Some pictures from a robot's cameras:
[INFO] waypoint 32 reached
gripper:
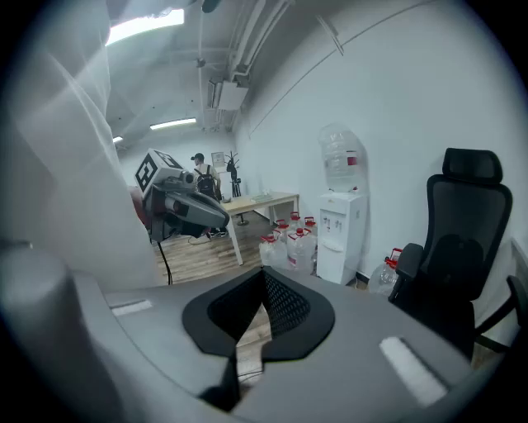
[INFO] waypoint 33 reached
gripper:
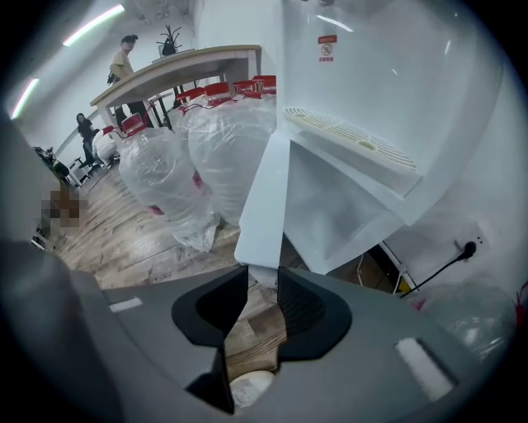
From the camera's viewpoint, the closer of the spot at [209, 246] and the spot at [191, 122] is the spot at [191, 122].
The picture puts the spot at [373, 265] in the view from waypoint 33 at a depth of 393 millimetres.
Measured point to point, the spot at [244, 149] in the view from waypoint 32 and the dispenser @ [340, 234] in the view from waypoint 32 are 3508 millimetres apart.
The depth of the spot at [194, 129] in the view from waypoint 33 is 248 millimetres.
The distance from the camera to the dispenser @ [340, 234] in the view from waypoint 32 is 845 millimetres.
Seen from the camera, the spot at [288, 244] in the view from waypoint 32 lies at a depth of 1167 millimetres.
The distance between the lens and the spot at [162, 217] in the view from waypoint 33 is 393 millimetres.
